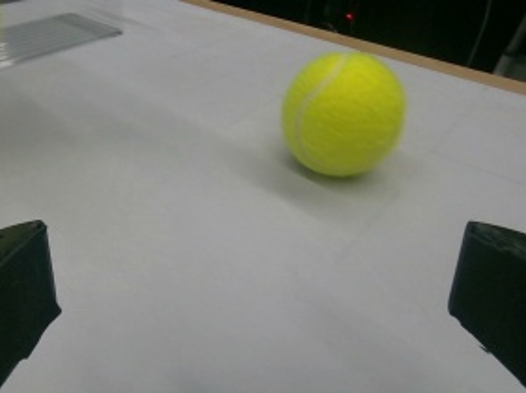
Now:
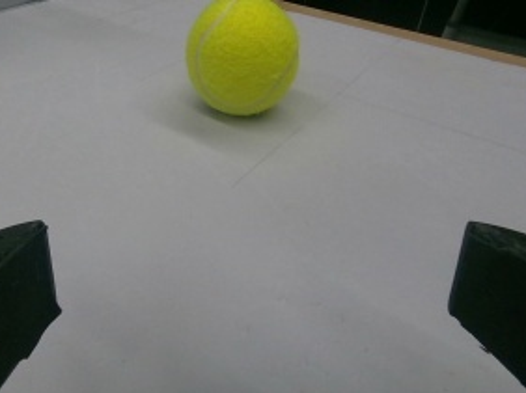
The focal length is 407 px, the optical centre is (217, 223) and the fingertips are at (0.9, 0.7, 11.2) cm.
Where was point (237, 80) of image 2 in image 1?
[342, 144]
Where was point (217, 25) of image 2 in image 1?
[324, 86]
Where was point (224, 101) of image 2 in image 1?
[322, 163]
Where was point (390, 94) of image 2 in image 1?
[489, 153]
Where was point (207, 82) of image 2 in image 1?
[307, 144]
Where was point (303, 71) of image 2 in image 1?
[405, 134]
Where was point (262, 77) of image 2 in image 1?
[368, 142]
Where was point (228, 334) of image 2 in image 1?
out of view
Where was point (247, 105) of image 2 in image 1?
[346, 168]
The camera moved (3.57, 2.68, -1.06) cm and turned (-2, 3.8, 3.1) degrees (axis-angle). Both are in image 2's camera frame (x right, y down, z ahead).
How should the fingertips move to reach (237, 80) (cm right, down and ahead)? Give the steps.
Match in image 1: (342, 144)
Lens distortion: small
Corrected for the turn = (342, 144) rotated by (2, -3.8, -3.1) degrees = (309, 125)
Shift in x = 309 - 237 = 72 px
Pixels from centre = 309 - 217 = 92 px
Depth = (focal length * move right - pixels from centre * move ahead) / shift = (407 * 3.57 - 92 * (-1.06)) / 72 = (1452.99 - (-97.52)) / 72 = 1550.51 / 72 = 21.5 cm
Right of the camera = (x - centre x) * depth / focal length = (237 - 217) * 21.5 / 407 = 1.1 cm
Down from the camera = (y - centre y) * depth / focal length = (80 - 223) * 21.5 / 407 = -7.6 cm
From the fingertips = (right, down, depth) - fingertips = (1.1, -7.6, 21.5) - (0.9, 0.7, 11.2) = (0.2, -8.3, 10.3) cm
If I closed now, would that point be between the fingertips? no
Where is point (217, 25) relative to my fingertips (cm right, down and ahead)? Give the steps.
Match in image 1: (324, 86)
Lens distortion: small
Corrected for the turn = (324, 86) rotated by (2, -3.8, -3.1) degrees = (289, 67)
Shift in x = 289 - 217 = 72 px
Pixels from centre = 289 - 217 = 72 px
Depth = (focal length * move right - pixels from centre * move ahead) / shift = (407 * 3.57 - 72 * (-1.06)) / 72 = (1452.99 - (-76.32)) / 72 = 1529.31 / 72 = 21.2 cm
Right of the camera = (x - centre x) * depth / focal length = (217 - 217) * 21.2 / 407 = 0.0 cm
Down from the camera = (y - centre y) * depth / focal length = (25 - 223) * 21.2 / 407 = -10.3 cm
From the fingertips = (right, down, depth) - fingertips = (0.0, -10.3, 21.2) - (0.9, 0.7, 11.2) = (-0.9, -11.0, 10.0) cm
If I closed now, would that point be between the fingertips? no
